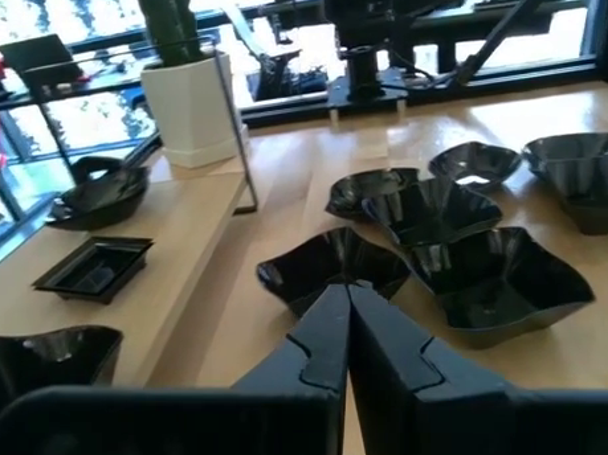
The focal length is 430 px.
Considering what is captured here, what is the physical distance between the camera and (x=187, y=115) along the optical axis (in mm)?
582

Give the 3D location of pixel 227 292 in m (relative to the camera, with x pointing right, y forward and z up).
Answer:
(-0.064, 0.357, -0.055)

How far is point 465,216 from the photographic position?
0.351m

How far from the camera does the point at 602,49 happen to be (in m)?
0.620

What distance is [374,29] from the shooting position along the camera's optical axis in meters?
0.623

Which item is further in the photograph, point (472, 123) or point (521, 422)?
point (472, 123)

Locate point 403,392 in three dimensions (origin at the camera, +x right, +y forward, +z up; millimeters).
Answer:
(14, 60, -23)

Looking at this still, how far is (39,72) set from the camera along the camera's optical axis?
1.856 metres

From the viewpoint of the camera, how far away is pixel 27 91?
1.984m

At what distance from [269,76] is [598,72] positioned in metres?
1.920

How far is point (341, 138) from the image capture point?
0.629 m

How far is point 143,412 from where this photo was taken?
0.111 ft

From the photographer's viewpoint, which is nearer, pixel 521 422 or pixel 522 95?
pixel 521 422

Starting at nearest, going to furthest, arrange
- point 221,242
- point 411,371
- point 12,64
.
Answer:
1. point 411,371
2. point 221,242
3. point 12,64

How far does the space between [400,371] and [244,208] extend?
43.0 centimetres

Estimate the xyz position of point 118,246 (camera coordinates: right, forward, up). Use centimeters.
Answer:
(-14.2, 32.8, -1.5)

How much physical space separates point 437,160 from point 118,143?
3.194 meters

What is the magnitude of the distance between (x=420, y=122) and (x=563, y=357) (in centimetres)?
45.0

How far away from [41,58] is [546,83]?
2.000 metres

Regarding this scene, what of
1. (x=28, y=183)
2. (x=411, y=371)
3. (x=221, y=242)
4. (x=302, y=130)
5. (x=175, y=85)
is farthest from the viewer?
(x=28, y=183)

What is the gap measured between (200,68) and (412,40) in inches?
26.47

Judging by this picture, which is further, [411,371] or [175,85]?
[175,85]

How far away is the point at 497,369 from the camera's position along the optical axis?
0.802 ft
